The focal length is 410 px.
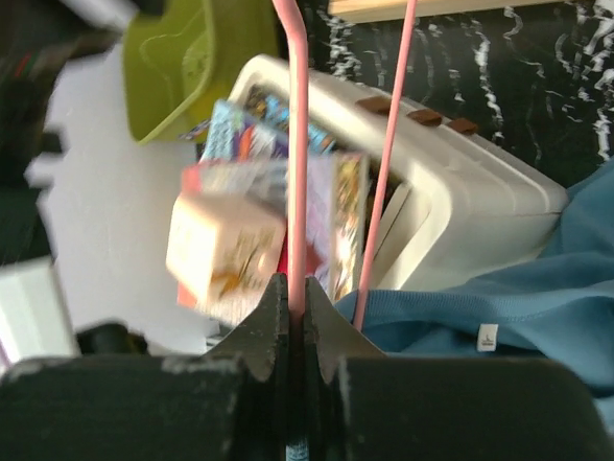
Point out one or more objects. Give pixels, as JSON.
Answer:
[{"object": "hanger wire", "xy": [298, 131]}]

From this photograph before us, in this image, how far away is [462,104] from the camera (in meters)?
0.51

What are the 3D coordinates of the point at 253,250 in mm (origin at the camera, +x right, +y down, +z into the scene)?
(-34, 13, 259)

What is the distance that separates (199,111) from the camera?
74.4 centimetres

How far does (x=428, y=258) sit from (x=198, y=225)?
15.0cm

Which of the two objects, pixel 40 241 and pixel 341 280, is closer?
pixel 341 280

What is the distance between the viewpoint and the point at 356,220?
24.0 centimetres

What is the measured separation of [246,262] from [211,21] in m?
0.51

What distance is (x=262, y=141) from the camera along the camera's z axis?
1.141 feet

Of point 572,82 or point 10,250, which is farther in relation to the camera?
point 572,82

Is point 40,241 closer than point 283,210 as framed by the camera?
No

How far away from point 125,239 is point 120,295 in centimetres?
12.2

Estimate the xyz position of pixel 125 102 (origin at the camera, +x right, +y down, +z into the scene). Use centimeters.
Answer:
(-40.0, -28.1, 89.3)

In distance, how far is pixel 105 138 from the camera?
89.9 centimetres

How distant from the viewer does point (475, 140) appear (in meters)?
0.45

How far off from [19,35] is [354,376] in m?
0.24

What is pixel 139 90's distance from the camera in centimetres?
91.9

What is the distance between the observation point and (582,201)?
1.295 ft
